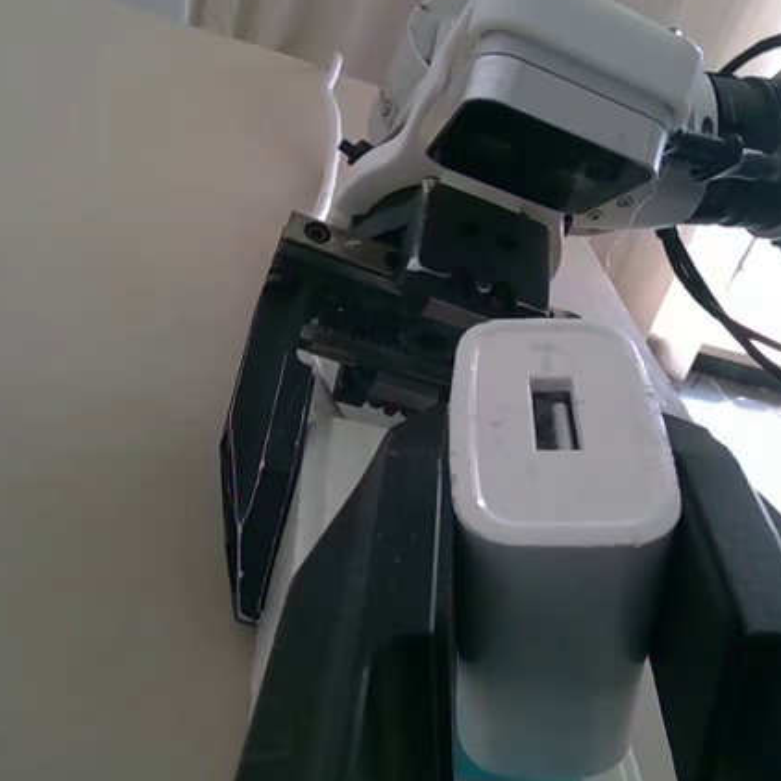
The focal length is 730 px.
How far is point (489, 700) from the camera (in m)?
0.081
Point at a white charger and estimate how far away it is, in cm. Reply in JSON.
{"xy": [563, 546], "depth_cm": 6.8}
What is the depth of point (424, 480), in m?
0.075
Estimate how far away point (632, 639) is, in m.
0.075
